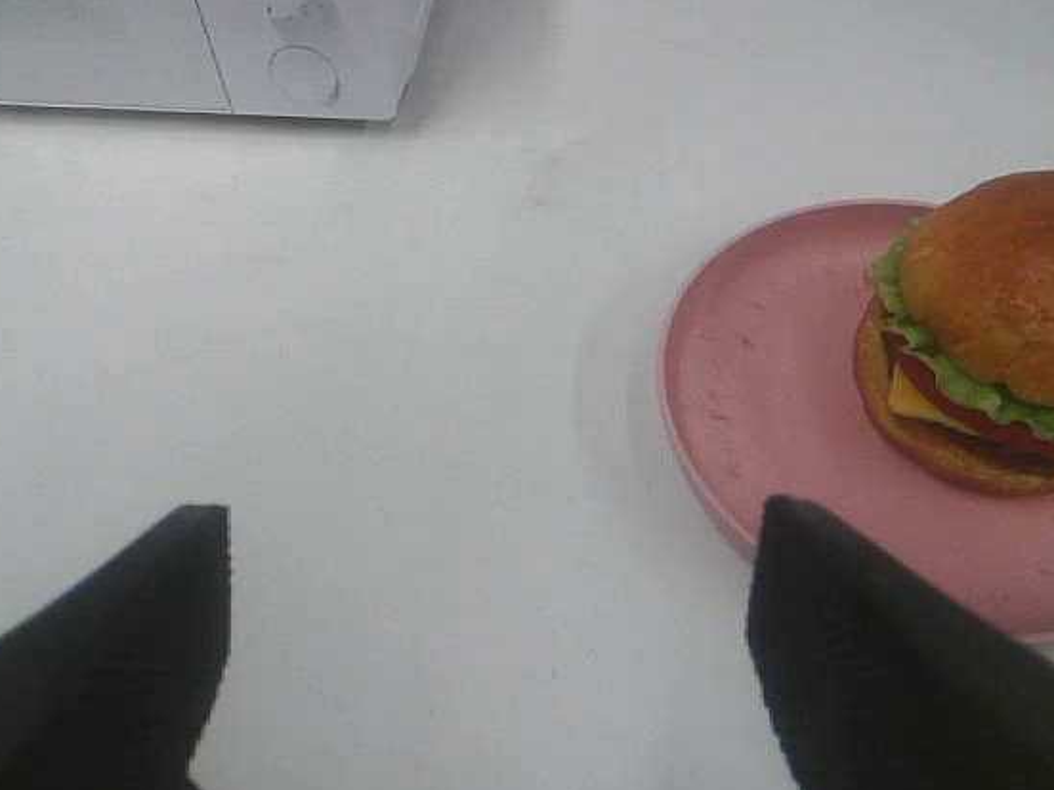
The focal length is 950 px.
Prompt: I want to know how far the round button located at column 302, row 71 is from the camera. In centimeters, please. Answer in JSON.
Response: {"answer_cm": 48.3}

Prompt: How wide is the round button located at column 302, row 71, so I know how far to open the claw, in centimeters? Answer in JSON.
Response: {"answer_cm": 3.3}

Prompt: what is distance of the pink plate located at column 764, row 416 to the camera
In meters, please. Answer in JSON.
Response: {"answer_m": 0.404}

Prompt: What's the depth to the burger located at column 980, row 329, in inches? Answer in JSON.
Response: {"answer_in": 13.1}

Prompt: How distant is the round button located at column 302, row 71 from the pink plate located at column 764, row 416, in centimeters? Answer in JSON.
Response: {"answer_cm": 28.0}

